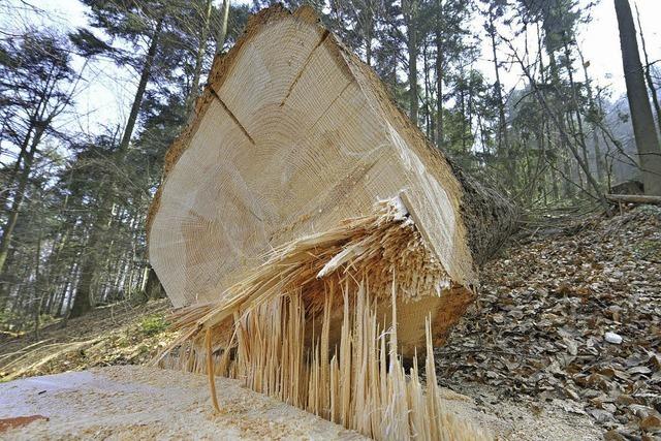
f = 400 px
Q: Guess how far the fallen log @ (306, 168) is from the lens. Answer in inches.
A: Roughly 42.3 in from the viewpoint.
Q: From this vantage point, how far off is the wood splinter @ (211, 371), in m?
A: That's 0.755 m.
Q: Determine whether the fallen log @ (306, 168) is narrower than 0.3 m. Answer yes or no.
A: no
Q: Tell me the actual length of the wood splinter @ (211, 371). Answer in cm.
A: My estimate is 16.0 cm.
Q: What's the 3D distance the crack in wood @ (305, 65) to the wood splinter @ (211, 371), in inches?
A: That's roughly 29.3 in.
